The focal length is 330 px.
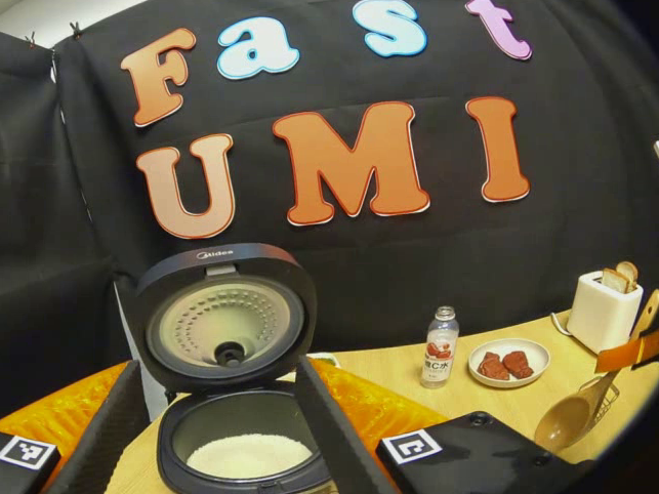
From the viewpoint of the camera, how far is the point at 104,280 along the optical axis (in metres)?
0.867

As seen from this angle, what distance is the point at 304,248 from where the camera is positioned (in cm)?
82.5

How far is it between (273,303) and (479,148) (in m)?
0.621

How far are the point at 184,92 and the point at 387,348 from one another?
3.198ft

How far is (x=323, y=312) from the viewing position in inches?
33.60

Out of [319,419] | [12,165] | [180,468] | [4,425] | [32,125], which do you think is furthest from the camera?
[32,125]

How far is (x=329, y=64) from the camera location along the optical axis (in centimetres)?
72.6

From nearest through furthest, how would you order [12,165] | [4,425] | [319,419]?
[4,425]
[319,419]
[12,165]

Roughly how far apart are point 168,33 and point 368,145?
75.6 cm

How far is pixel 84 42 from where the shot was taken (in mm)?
753

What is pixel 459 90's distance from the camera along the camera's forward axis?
670 millimetres

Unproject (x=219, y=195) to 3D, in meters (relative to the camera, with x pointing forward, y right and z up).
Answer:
(0.821, -0.286, 0.157)

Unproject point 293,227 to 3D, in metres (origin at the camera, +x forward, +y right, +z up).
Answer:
(0.817, -0.089, 0.056)

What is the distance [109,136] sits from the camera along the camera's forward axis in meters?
0.842

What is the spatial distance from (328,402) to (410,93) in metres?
0.783

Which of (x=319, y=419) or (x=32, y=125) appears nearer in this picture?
(x=319, y=419)

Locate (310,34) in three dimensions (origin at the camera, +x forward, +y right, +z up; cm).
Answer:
(71.8, 0.6, 63.9)

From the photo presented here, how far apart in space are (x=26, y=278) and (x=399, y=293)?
0.943m

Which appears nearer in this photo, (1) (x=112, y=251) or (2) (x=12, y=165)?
(2) (x=12, y=165)

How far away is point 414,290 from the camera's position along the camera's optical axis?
0.793 metres

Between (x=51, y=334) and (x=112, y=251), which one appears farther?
(x=112, y=251)

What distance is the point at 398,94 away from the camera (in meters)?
0.710

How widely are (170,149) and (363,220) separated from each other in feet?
1.893
